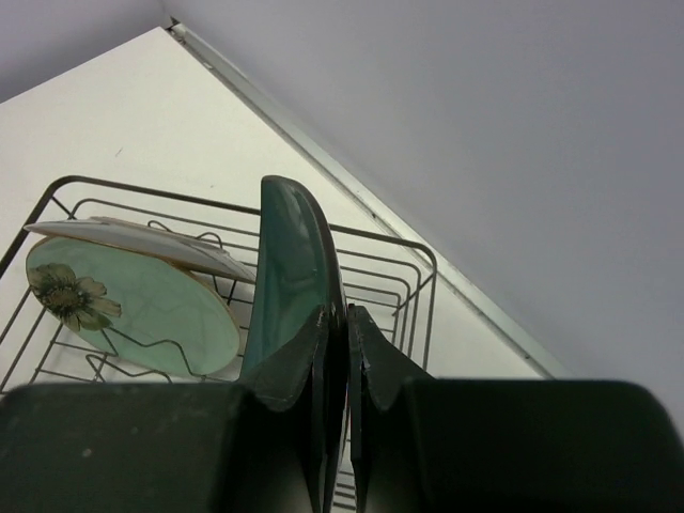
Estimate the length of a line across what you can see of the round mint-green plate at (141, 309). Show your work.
True size ≈ 19.4 cm
Opposite edges: (26, 271), (238, 342)
Apparent size = √((238 − 26)² + (342 − 271)²) = 224 px
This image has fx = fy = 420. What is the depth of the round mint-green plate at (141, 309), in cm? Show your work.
Depth = focal length × true size ÷ apparent size = 420 × 19.4 ÷ 224 = 36.4 cm
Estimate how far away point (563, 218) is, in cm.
34.0
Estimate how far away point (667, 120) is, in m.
0.237
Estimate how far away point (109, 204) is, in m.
0.552
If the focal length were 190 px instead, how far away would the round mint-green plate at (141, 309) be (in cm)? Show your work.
Depth = focal length × true size ÷ apparent size = 190 × 19.4 ÷ 224 = 16.5 cm
